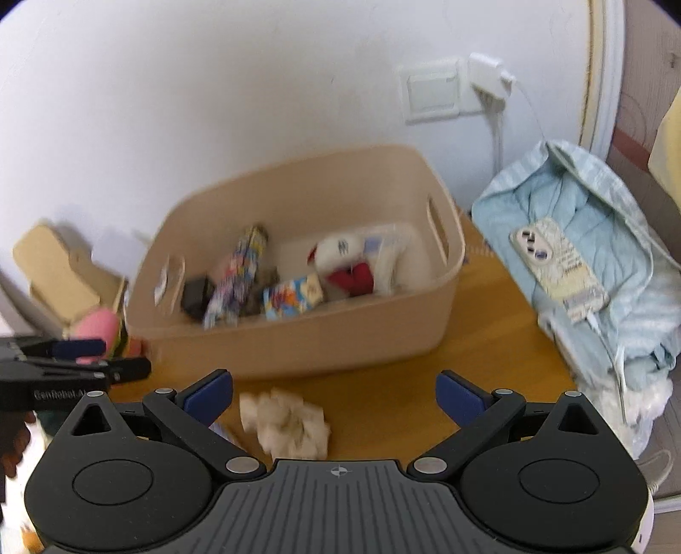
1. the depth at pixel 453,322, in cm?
About 25.4 centimeters
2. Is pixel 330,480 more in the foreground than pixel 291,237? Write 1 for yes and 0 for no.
1
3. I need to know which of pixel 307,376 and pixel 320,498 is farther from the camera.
Pixel 307,376
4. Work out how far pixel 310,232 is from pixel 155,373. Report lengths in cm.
About 29.2 centimeters
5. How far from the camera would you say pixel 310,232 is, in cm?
About 34.7 centimeters
